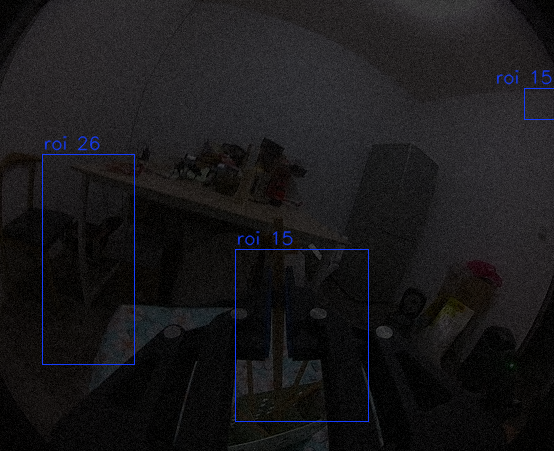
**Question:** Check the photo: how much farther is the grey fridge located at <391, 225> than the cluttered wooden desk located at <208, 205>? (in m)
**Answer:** 1.05 m

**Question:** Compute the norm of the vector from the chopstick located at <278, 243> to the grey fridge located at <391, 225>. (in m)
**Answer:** 1.93 m

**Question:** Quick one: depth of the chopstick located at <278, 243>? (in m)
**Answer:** 0.11 m

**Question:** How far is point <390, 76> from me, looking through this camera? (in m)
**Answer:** 2.09 m

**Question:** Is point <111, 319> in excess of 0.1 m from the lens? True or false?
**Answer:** true

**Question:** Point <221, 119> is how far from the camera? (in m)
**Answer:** 1.79 m

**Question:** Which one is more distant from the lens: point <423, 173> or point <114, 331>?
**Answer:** point <423, 173>

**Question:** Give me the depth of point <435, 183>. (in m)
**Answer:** 1.80 m

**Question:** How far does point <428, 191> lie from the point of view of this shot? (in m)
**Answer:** 1.79 m

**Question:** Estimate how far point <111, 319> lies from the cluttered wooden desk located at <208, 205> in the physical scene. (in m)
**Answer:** 0.48 m

